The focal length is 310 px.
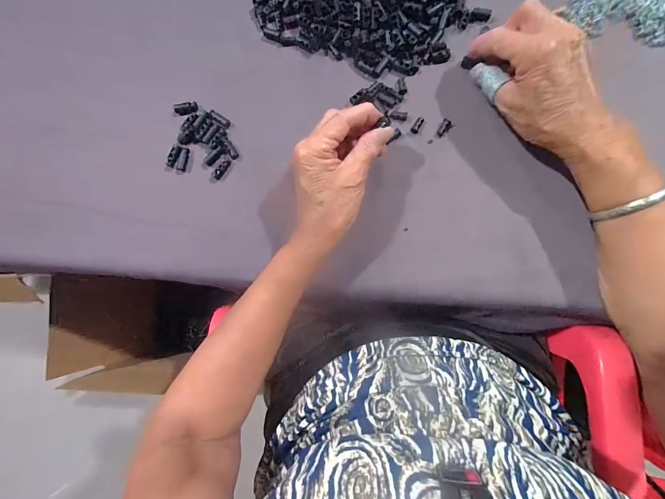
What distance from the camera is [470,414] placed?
0.253 metres

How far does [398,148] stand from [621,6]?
0.841 feet

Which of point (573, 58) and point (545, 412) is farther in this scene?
point (545, 412)

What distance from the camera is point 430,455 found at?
0.213m

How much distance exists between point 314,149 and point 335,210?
2.01 inches

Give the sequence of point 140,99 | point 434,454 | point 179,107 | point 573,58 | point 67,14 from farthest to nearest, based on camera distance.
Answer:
point 140,99 > point 67,14 > point 179,107 > point 573,58 > point 434,454

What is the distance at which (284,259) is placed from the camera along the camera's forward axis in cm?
26.7

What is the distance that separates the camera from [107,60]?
55.2 cm

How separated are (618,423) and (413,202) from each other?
28.9 centimetres

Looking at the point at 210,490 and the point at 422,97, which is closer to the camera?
the point at 210,490

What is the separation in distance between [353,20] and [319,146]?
0.564 feet

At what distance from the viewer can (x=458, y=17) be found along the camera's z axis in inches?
12.57

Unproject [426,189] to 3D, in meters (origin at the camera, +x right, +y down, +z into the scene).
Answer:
(0.093, -0.059, 0.306)

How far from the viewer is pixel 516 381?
11.96 inches

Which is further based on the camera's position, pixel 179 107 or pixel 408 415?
pixel 179 107

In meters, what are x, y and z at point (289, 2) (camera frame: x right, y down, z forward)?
(-0.046, -0.261, 0.329)

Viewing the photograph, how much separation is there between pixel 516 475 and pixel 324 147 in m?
0.268

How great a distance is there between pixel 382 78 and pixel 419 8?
2.79 inches

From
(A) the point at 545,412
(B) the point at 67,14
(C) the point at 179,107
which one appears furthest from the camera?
(B) the point at 67,14

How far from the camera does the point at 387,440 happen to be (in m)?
0.228

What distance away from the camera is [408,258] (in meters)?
0.312

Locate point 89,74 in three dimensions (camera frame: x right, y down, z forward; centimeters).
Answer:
(-41.9, -30.2, 53.4)

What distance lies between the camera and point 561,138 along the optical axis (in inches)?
9.88
